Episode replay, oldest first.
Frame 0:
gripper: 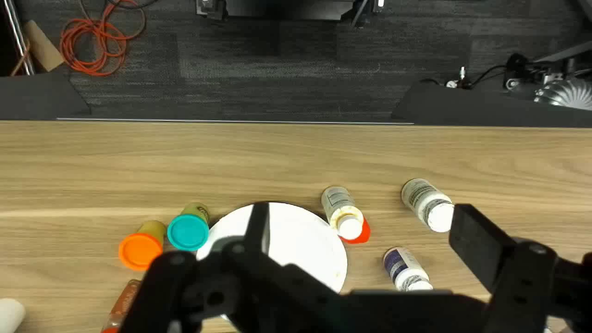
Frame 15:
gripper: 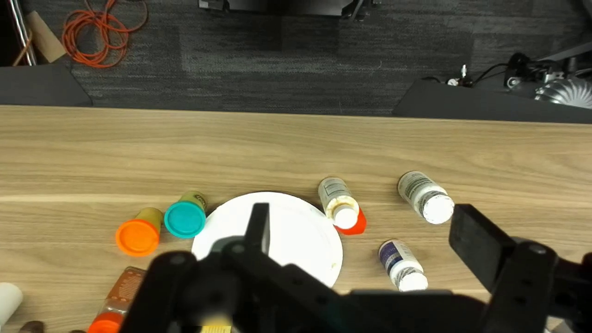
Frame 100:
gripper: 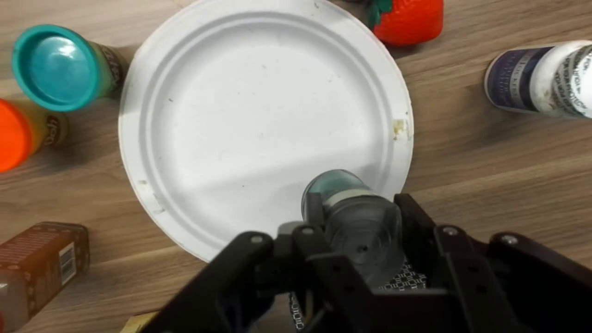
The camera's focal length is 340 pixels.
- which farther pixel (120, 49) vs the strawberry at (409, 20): pixel (120, 49)
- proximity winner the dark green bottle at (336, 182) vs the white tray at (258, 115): the dark green bottle
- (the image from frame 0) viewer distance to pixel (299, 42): 143.9 cm
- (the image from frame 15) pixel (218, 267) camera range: 11.2 cm
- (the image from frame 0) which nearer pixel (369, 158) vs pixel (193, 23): pixel (369, 158)
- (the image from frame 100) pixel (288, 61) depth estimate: 25.4 cm
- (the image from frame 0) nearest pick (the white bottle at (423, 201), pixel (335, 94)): the white bottle at (423, 201)
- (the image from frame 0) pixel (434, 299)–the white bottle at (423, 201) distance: 36.5 cm
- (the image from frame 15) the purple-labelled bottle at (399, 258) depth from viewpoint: 47.7 cm
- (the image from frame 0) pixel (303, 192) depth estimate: 48.1 cm
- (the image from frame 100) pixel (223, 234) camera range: 27.9 cm
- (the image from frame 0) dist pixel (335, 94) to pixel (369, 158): 109.7 cm
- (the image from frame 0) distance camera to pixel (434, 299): 9.4 cm
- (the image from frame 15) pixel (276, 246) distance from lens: 51.1 cm
